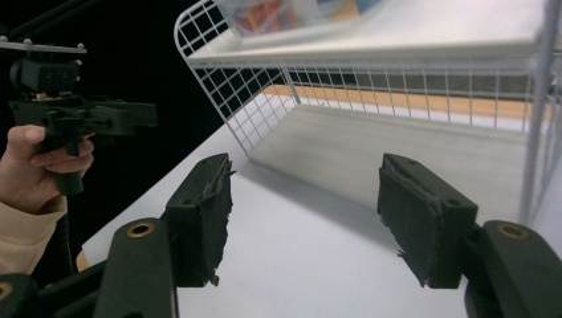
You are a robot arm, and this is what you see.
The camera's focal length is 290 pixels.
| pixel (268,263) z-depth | 13.7 in |
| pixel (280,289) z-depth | 12.4 in |
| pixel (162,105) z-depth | 47.9 in |
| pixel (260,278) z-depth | 13.2 in |
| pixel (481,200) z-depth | 10.9 in |
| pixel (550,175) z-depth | 10.9 in |
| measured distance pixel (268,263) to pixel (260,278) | 0.8 in |
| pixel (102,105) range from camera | 12.0 in |
